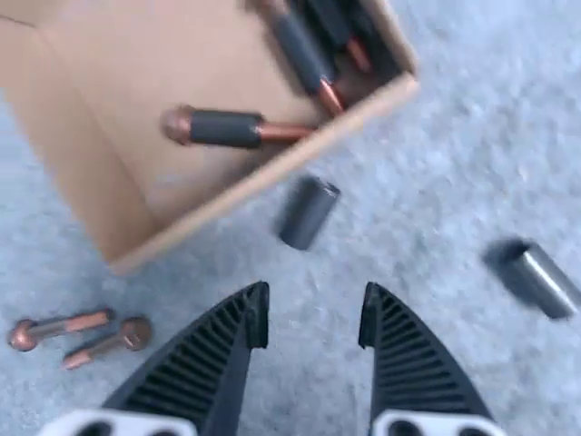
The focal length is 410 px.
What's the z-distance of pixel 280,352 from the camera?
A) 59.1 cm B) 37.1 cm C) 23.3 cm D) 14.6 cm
C) 23.3 cm
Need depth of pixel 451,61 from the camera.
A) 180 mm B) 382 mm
A) 180 mm
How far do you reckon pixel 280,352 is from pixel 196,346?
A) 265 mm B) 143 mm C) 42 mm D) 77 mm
B) 143 mm
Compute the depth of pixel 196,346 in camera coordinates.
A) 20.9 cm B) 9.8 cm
B) 9.8 cm
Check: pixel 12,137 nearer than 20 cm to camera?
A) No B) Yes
A) No
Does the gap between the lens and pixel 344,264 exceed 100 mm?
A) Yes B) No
A) Yes
